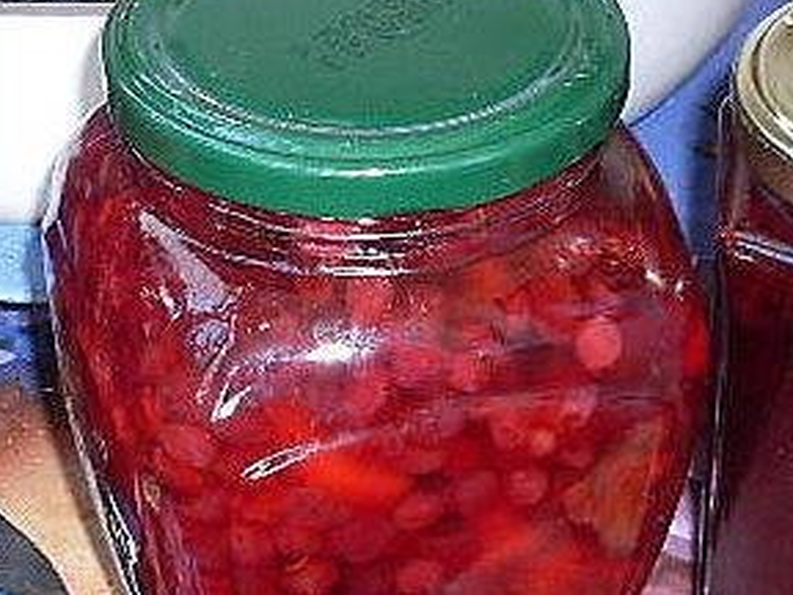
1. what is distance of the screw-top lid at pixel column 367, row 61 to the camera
approx. 531 millimeters
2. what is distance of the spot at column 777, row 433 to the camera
approx. 583 millimeters
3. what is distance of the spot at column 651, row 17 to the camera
approx. 656 millimeters
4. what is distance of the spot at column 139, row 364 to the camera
approx. 540 millimeters
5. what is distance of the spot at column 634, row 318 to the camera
approx. 548 millimeters
